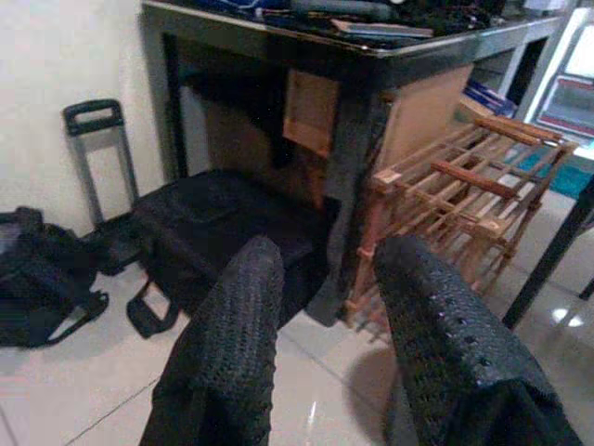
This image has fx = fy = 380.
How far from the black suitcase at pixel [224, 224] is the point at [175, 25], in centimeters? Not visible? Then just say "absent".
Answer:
48.2
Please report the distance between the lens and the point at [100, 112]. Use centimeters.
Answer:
101.3
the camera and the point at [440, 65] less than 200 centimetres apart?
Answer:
Yep.
